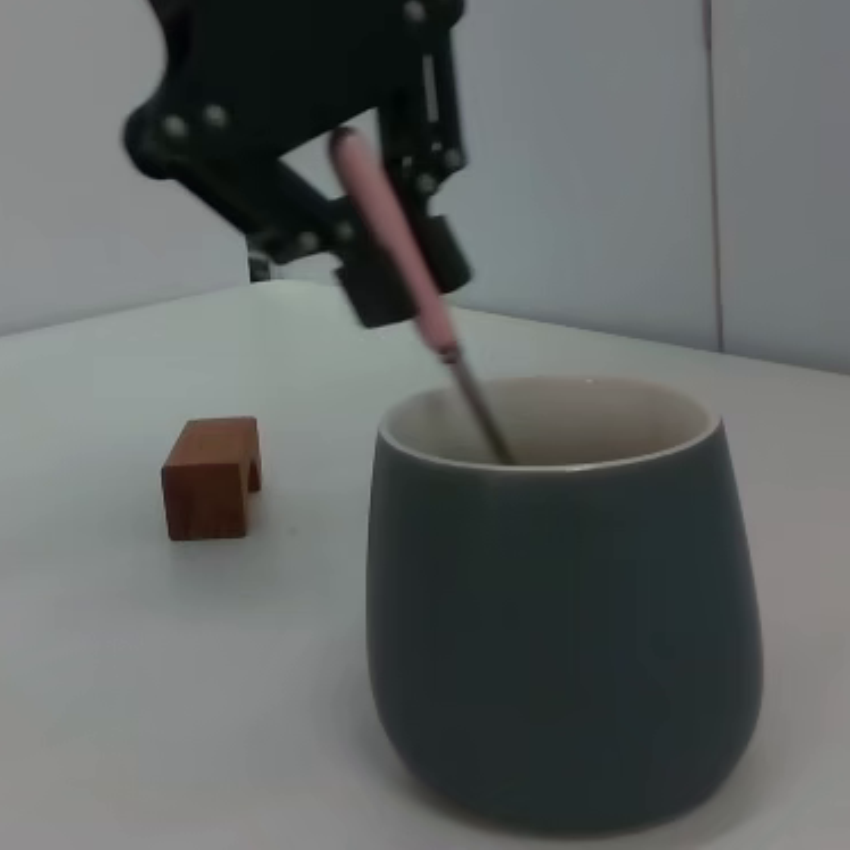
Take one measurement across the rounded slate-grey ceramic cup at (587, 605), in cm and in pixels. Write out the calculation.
Physical size ≈ 8.7 cm
Edge pixels: (369, 605), (755, 605)
Size in the image = 755 − 369 = 386 px
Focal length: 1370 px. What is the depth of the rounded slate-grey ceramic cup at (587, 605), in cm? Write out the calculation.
Distance = focal length × physical size / size in the image = 1370 × 8.7 / 386 = 30.9 cm
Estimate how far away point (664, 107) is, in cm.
70.8
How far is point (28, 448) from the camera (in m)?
0.663
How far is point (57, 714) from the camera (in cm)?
39.7
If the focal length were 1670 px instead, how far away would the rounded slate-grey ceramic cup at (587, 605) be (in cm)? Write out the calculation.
Distance = focal length × physical size / size in the image = 1670 × 8.7 / 386 = 37.6 cm
